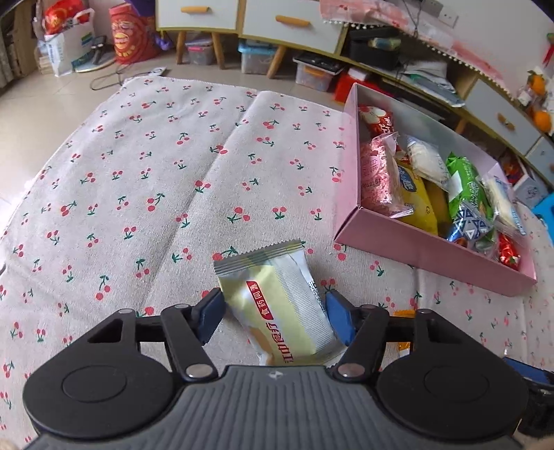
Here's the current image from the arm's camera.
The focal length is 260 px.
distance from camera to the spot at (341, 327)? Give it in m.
Roughly 0.112 meters from the viewpoint.
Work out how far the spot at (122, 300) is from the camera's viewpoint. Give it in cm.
14.5 centimeters from the camera.
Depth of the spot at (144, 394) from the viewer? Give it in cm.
It's about 4.6 centimeters away.
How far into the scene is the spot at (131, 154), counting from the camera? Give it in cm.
The spot at (131, 154) sits about 20.8 centimeters away.
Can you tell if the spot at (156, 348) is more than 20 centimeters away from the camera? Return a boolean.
false
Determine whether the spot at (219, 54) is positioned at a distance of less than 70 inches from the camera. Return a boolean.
true
